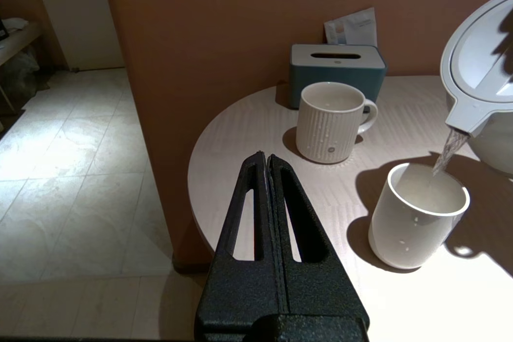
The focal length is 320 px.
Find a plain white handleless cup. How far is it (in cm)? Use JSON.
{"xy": [418, 214], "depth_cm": 28.6}
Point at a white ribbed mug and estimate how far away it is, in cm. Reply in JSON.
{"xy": [329, 121], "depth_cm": 43.8}
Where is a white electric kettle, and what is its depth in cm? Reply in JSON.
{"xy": [501, 92], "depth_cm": 26.1}
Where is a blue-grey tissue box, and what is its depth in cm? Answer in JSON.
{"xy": [338, 61], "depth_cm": 56.2}
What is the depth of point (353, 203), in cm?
42.6
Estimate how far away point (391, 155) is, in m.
0.506
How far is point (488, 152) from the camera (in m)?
0.294
